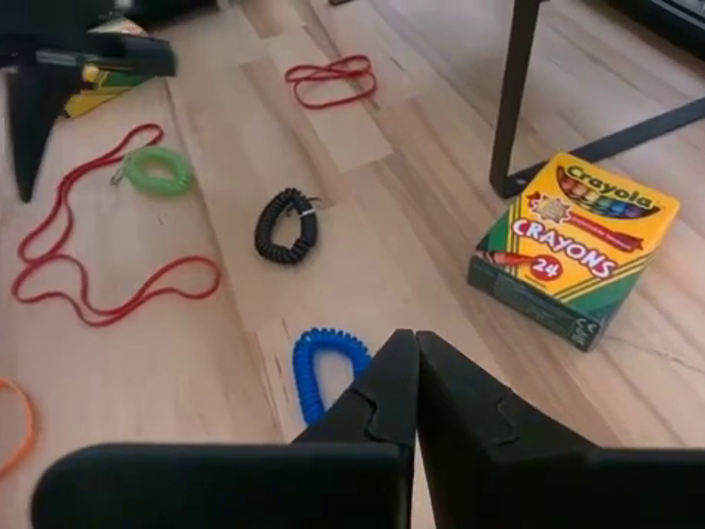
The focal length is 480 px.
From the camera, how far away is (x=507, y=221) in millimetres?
252

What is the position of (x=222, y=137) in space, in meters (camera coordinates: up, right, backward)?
(0.097, -0.099, -0.370)

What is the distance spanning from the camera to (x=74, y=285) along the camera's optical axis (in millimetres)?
301

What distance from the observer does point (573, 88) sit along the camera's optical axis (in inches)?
13.83

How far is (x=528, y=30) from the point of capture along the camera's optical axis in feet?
0.682

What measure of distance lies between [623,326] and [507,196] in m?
0.104

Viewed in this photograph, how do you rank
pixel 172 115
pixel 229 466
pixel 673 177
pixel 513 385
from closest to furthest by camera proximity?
1. pixel 229 466
2. pixel 513 385
3. pixel 673 177
4. pixel 172 115

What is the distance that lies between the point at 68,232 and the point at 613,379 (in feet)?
1.127

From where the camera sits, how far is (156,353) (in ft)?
0.866

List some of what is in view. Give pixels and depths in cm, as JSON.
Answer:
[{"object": "dark rack leg", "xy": [516, 91], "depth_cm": 23.3}]

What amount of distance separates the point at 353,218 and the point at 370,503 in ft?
0.894

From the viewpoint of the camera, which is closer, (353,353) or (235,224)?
(353,353)

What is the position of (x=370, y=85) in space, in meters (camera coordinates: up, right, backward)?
(0.144, 0.016, -0.386)

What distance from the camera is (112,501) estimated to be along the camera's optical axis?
1.38 inches

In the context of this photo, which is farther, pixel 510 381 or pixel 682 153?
pixel 682 153

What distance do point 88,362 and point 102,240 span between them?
90 mm

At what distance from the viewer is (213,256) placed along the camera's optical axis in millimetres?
300

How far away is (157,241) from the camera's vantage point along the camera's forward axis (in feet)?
1.028
